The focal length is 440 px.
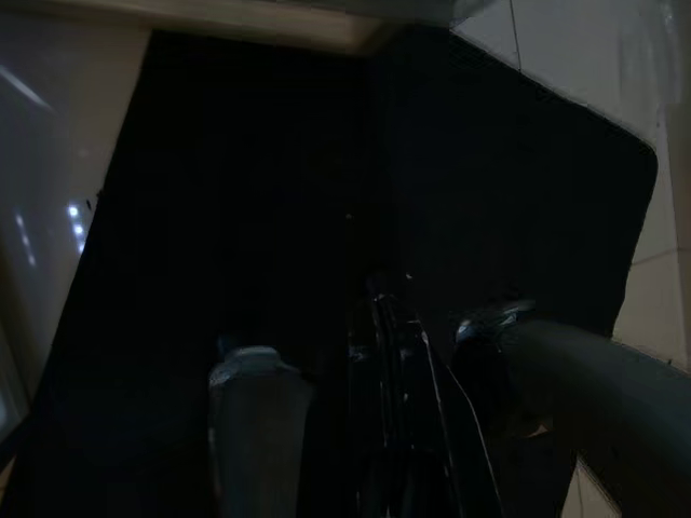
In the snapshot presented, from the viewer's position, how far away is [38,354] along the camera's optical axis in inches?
20.87

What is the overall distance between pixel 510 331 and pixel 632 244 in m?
0.813

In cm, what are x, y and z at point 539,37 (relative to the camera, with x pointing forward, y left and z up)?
(81.8, -35.8, 40.1)

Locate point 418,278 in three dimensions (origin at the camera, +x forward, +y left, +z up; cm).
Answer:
(73.5, -11.9, -4.2)

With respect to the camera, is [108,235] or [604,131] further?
[604,131]

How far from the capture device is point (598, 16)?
2.855ft

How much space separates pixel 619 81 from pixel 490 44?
32.8cm

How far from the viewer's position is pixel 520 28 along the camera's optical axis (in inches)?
31.60

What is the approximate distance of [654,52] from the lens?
933mm

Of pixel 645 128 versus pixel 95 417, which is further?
pixel 645 128

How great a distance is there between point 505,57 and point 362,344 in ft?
2.787

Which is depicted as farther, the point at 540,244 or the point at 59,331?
the point at 540,244

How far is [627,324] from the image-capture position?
95.0cm

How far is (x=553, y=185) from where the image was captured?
844mm

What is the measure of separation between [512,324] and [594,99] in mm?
765

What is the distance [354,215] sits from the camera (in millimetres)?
687

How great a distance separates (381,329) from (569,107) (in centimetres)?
92.7

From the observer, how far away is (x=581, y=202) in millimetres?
875

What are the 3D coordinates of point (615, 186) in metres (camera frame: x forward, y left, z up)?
(0.912, -0.559, 0.139)

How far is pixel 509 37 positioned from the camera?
2.601ft

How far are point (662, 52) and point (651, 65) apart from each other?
3.8 centimetres
